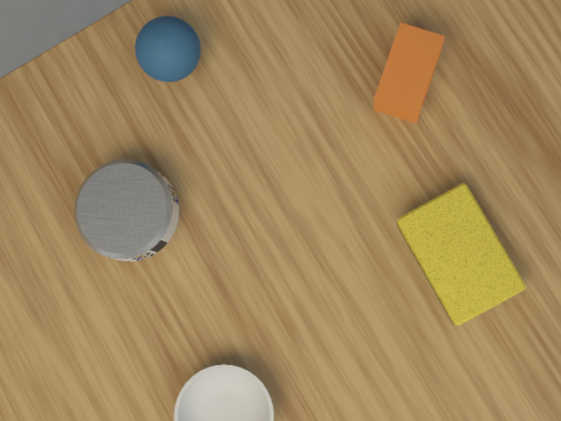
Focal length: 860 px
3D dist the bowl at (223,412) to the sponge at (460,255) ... 9 in
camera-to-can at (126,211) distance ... 29 in
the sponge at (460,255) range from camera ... 28 in
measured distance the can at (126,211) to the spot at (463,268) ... 11 in
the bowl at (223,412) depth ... 29 in
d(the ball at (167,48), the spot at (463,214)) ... 11 in
